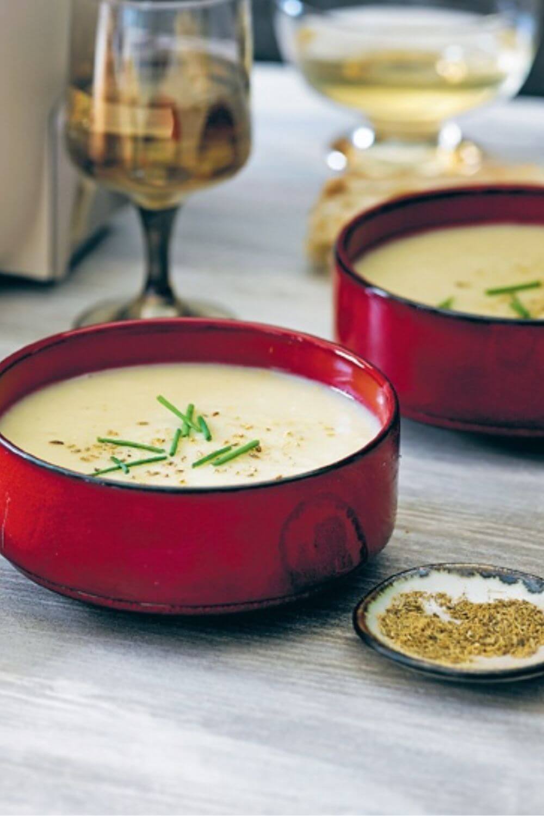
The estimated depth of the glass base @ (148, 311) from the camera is 95.1 cm.
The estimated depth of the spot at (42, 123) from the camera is 95.9 cm.
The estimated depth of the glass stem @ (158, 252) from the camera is 95.1 cm.
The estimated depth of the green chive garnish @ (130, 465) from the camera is 75.1 cm.
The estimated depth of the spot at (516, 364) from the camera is 82.7 cm.
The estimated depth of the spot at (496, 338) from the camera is 82.3 cm.
